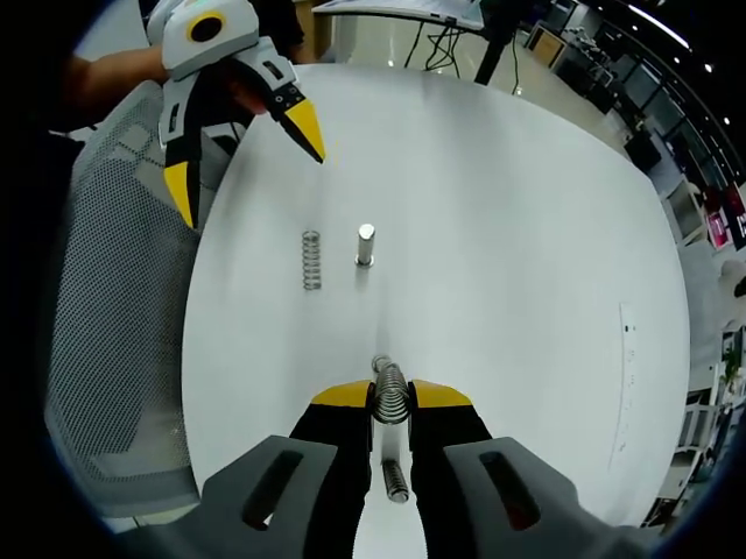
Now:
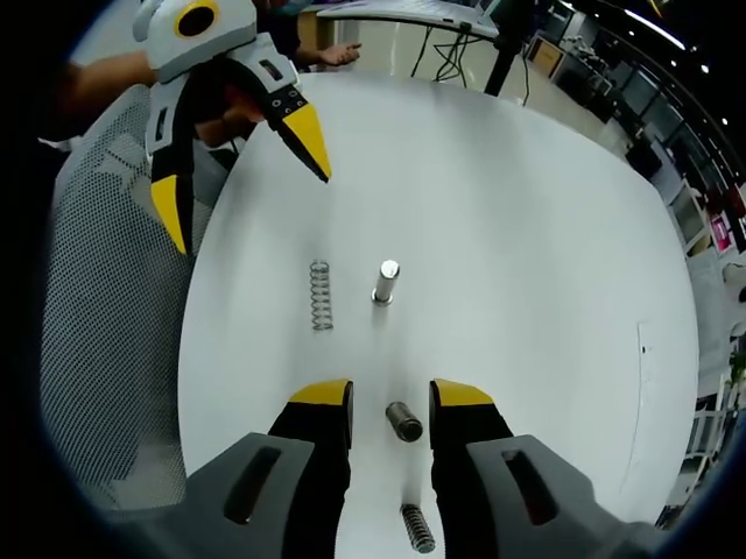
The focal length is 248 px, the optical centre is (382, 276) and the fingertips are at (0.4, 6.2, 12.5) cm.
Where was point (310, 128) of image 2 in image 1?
[308, 119]
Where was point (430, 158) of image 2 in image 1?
[416, 144]
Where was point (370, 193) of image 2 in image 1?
[359, 173]
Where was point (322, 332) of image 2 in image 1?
[312, 292]
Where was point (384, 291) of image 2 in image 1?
[365, 255]
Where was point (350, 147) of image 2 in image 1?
[343, 133]
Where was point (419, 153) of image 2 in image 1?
[405, 139]
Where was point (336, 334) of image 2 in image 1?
[323, 293]
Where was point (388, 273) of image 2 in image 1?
[365, 234]
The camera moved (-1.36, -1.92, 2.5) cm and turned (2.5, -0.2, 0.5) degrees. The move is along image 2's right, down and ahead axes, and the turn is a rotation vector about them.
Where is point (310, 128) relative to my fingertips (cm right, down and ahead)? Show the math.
Match in image 1: (308, 119)
Lens distortion: too large to triangulate
Depth by eye ≈ 13.4 cm
Right of the camera ≈ -4.6 cm
Down from the camera ≈ -9.6 cm
From the fingertips = (right, down, depth) - fingertips = (-4.6, -9.6, 13.4) - (0.4, 6.2, 12.5) = (-5.0, -15.8, 0.9) cm
Between the fingers? no
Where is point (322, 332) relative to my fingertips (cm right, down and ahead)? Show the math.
Match in image 1: (312, 292)
Lens distortion: small
Without the rotation = (312, 292) rotated by (-2.5, 0.2, -0.5) degrees = (313, 303)
Disparity in y = 303 - 332 = -29 px
Pixels from centre = 303 - 276 = 27 px
Depth = (focal length × move down - pixels from centre × move ahead) / disparity = (248 × (-1.92) - 27 × 2.5) / (-29) = (-476.16 - 67.5) / (-29) = -543.66 / (-29) = 18.7 cm
Right of the camera ≈ -4.7 cm
Down from the camera ≈ 4.4 cm
From the fingertips = (right, down, depth) - fingertips = (-4.7, 4.4, 18.7) - (0.4, 6.2, 12.5) = (-5.1, -1.8, 6.2) cm
Between the fingers? no
